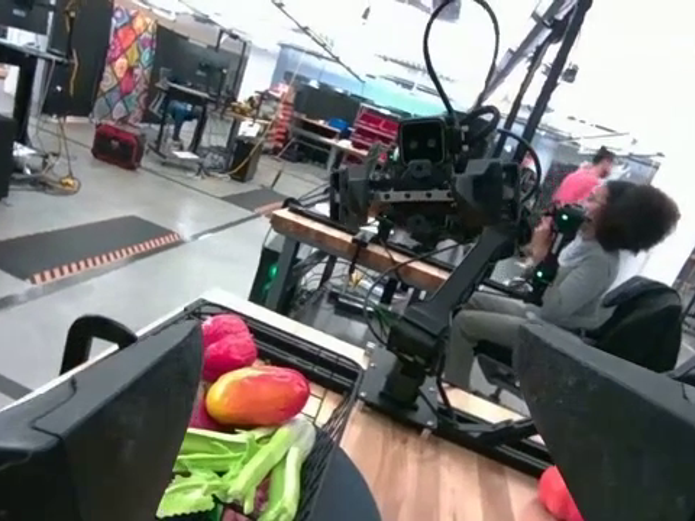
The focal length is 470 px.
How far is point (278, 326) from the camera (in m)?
0.88
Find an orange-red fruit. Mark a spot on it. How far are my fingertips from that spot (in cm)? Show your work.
Where the fingertips would meet: pixel (369, 346), depth ≈ 11.0 cm
Orange-red fruit: pixel (259, 395), depth ≈ 47.2 cm
Forward = object depth − fingertip depth = 47.2 − 11.0 = 36.2 cm
Right of the fingertips ≈ -7.6 cm
Down from the fingertips ≈ 11.4 cm
Straight-line distance = √(forward² + right² + down²) = √(36.2² + (-7.6)² + 11.4²) = 38.7 cm
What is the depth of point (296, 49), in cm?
540.0
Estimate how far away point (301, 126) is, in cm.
556.3
